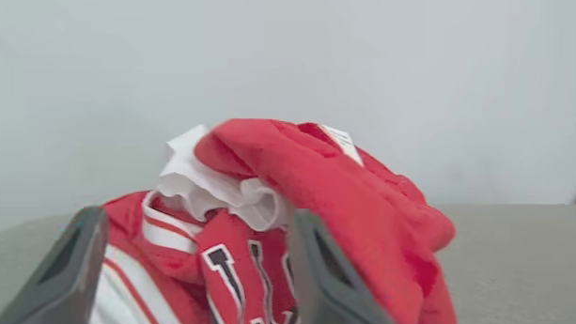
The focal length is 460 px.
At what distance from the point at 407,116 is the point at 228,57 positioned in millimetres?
369

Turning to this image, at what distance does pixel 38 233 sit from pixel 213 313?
21.2cm

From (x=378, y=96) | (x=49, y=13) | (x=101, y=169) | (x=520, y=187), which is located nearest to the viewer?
(x=49, y=13)

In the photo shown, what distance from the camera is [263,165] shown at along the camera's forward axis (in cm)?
22.2

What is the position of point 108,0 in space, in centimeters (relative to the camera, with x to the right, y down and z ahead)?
(-20.9, -19.1, 52.0)

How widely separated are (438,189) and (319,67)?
0.45 meters

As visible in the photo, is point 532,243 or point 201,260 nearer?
point 201,260

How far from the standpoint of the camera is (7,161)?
0.54 m

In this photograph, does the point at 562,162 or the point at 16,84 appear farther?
the point at 562,162

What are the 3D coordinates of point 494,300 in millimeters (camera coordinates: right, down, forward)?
(164, 112, 394)

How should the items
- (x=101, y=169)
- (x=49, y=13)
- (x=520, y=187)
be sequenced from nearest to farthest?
(x=49, y=13), (x=101, y=169), (x=520, y=187)

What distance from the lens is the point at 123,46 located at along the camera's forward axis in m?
0.55

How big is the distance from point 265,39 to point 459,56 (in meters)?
0.37

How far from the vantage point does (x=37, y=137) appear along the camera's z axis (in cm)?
54.4

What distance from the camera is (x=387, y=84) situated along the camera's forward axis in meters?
0.80

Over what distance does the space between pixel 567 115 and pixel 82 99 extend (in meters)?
1.02

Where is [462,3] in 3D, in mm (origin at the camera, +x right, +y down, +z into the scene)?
(268, -248, 787)

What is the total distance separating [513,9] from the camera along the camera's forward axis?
0.85 meters

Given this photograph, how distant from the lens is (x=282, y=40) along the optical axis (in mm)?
660

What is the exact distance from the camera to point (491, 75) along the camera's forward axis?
907mm

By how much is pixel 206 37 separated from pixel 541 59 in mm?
675

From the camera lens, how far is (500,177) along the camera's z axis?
1.11 meters

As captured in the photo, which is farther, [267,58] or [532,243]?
[267,58]
